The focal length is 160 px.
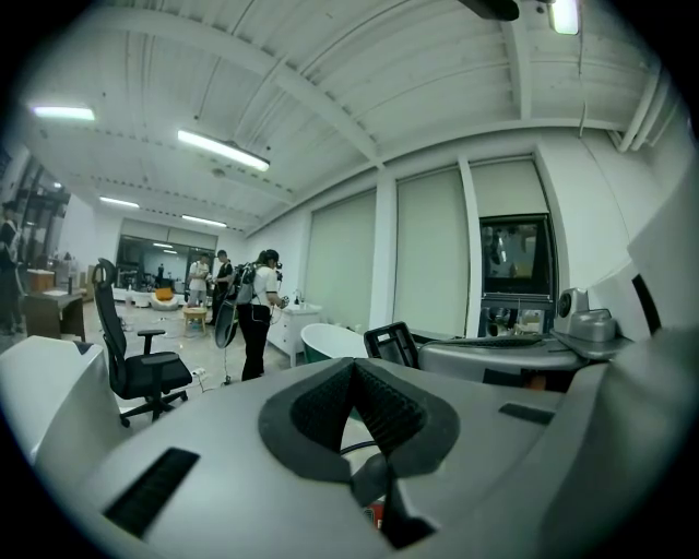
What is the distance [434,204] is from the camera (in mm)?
1653

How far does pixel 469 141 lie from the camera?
1.234m

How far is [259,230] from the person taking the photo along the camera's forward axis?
14.147 ft

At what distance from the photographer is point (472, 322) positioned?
120.7cm

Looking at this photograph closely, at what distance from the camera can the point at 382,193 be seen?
1.909 metres

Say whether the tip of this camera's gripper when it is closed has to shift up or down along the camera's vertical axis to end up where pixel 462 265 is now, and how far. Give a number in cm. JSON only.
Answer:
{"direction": "up", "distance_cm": 15.8}

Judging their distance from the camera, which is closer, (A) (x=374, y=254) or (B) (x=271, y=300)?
(B) (x=271, y=300)

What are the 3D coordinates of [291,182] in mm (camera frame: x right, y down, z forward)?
(-1072, -1659, 2593)

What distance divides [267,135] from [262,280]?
1.772 meters

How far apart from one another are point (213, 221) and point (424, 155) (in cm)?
467.1

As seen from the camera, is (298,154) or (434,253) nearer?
(434,253)

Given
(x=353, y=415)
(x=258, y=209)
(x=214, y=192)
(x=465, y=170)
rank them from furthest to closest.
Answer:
(x=258, y=209) > (x=214, y=192) > (x=465, y=170) > (x=353, y=415)

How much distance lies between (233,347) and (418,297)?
2.791m

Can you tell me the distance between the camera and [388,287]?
5.766 ft

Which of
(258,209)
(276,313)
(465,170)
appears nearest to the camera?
(465,170)

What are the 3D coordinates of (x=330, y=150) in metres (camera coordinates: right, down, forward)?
(-0.279, -1.650, 1.833)

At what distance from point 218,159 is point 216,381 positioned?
2.935m

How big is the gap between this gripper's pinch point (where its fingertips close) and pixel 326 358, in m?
1.278

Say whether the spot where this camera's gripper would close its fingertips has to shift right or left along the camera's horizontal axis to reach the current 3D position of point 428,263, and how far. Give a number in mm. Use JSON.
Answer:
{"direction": "right", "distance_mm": 802}

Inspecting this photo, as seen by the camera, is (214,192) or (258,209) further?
(258,209)

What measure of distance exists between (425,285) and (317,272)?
5.635 feet

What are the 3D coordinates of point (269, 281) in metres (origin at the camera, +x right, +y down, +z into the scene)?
(-0.792, 0.043, 1.487)

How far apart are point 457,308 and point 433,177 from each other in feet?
4.944

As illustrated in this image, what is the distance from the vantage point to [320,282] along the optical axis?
262.9cm

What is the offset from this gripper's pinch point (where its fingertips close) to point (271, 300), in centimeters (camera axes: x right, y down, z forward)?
(-78.5, 18.1, 138.7)

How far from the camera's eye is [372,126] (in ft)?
4.736

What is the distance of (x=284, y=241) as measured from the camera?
3264 millimetres
